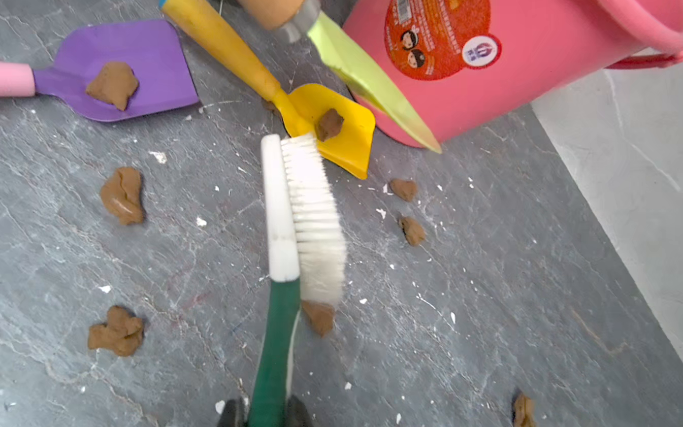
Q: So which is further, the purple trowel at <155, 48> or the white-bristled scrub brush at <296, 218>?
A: The purple trowel.
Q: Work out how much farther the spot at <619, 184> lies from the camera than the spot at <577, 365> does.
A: 135 millimetres.
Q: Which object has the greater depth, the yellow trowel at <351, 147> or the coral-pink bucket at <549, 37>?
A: The yellow trowel.
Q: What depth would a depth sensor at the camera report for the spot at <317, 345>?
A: 252 millimetres.
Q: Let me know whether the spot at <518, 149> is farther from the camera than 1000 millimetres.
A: Nope.
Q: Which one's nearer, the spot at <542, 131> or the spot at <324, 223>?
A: The spot at <324, 223>.
